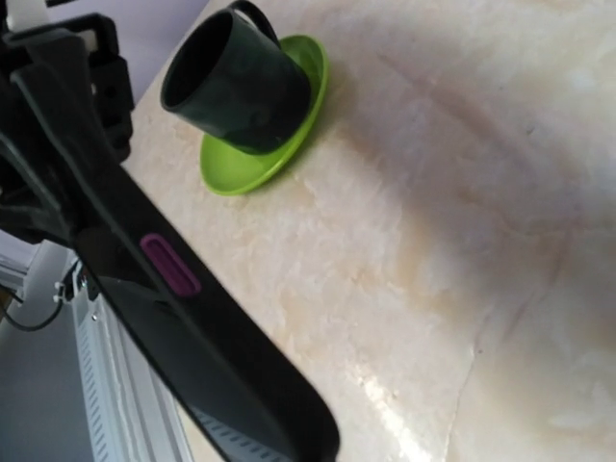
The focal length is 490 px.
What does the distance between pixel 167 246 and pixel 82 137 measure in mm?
44

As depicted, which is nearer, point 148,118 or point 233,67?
point 233,67

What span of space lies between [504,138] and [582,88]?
0.157ft

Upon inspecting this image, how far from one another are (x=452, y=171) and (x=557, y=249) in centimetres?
7.7

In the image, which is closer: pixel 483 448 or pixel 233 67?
pixel 483 448

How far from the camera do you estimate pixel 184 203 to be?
0.46 meters

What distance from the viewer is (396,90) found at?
12.50 inches

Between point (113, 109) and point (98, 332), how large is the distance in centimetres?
34.6

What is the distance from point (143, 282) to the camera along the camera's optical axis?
11.2cm

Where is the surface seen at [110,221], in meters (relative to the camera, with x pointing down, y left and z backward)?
(-0.002, 0.043, -0.106)

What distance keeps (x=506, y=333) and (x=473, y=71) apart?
0.516ft

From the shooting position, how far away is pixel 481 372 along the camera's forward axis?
0.21 meters

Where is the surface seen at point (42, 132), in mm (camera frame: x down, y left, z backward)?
(-31, 82, -142)

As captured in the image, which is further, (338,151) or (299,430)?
(338,151)

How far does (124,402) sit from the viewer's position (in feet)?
1.33

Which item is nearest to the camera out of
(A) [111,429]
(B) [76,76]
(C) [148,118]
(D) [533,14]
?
(B) [76,76]

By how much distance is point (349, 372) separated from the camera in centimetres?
26.0

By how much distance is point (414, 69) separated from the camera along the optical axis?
0.31m

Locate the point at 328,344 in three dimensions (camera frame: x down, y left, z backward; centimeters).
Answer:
(6.5, -1.5, -27.8)

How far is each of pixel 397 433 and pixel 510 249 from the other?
104 mm

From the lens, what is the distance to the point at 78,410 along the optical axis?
1.531ft

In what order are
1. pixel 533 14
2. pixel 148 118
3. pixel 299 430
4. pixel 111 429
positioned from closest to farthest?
pixel 299 430, pixel 533 14, pixel 111 429, pixel 148 118

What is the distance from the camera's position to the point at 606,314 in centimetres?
18.1
